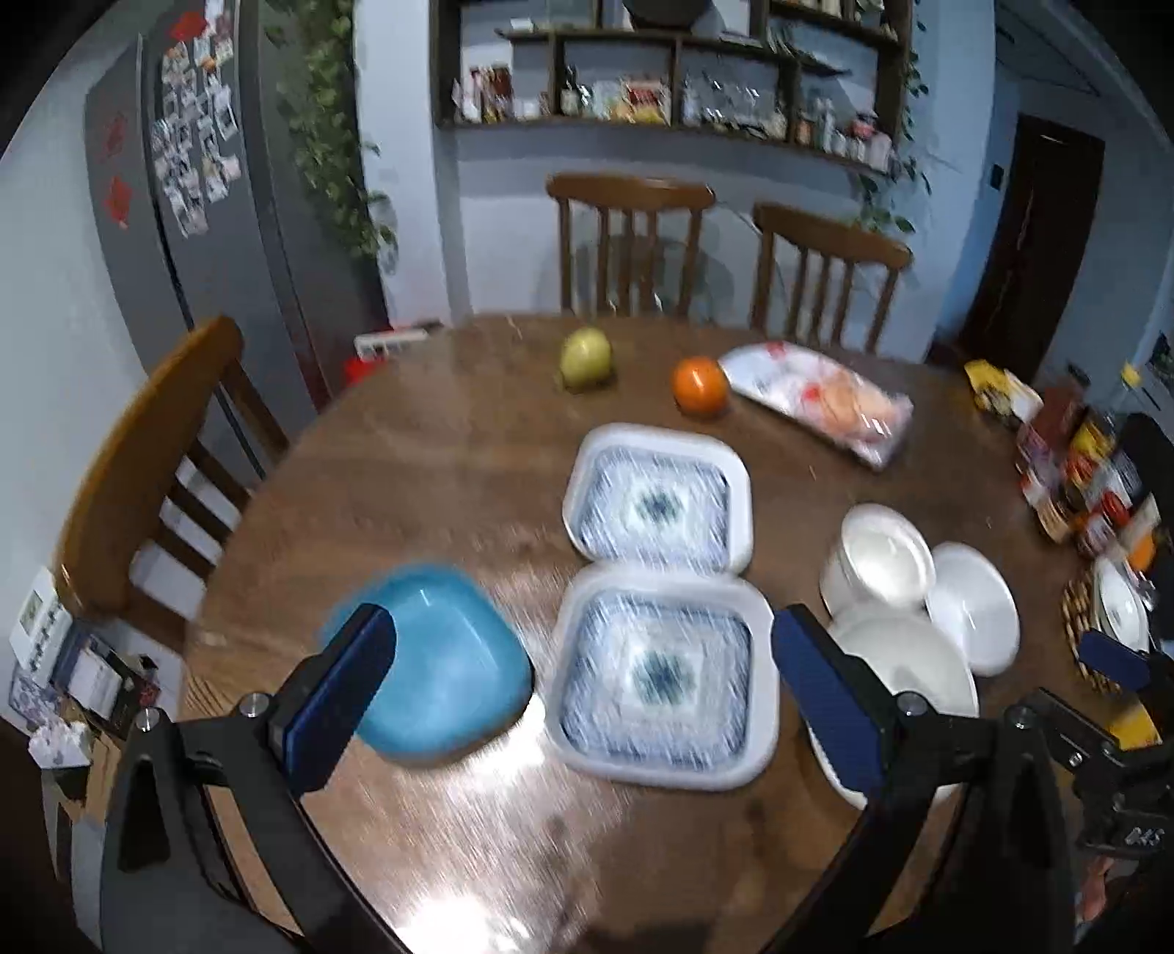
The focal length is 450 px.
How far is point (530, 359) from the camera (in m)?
0.549
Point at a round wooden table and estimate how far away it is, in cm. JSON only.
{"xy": [441, 456], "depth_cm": 42.4}
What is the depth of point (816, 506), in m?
0.387
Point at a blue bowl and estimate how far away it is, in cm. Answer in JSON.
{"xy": [441, 661], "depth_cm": 27.7}
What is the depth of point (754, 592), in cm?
30.2
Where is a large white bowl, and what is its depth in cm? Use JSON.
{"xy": [918, 661], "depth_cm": 23.9}
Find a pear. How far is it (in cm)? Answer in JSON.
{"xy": [585, 357], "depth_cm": 47.2}
